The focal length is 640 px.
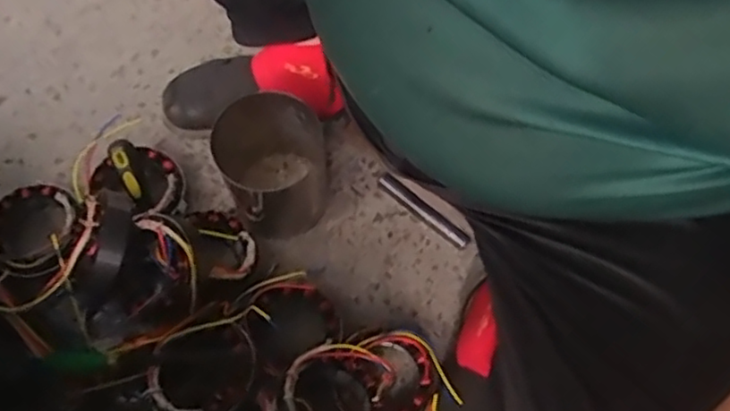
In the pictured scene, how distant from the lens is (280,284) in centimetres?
75.7

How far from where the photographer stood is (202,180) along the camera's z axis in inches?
34.14

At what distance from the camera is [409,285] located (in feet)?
2.648

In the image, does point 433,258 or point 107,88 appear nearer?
point 433,258

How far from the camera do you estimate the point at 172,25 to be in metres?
0.957

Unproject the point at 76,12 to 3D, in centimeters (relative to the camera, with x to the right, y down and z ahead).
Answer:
(-42.6, -28.6, 97.0)

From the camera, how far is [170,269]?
69.7 centimetres

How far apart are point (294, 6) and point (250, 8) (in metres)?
0.050

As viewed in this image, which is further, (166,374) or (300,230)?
(300,230)

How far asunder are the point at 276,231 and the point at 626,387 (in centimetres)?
55.5

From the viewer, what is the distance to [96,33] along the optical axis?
3.131ft

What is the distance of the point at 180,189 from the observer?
0.816 metres

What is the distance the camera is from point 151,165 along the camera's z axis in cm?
84.6

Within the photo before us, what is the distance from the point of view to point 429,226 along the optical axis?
0.835 meters

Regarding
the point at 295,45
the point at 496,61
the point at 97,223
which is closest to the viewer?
the point at 496,61

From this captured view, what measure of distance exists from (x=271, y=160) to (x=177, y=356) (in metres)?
0.296

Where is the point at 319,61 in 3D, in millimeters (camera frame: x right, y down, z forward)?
(-55, -177, 796)

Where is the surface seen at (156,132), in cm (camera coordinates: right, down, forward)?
(-28.1, -9.8, 88.0)

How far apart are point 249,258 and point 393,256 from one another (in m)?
0.181

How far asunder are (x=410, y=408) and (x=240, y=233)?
290mm

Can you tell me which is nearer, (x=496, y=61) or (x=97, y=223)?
(x=496, y=61)

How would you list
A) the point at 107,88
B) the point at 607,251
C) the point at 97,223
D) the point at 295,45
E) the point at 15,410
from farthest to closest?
the point at 107,88 > the point at 295,45 > the point at 97,223 > the point at 15,410 > the point at 607,251

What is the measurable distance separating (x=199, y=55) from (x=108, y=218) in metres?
0.333
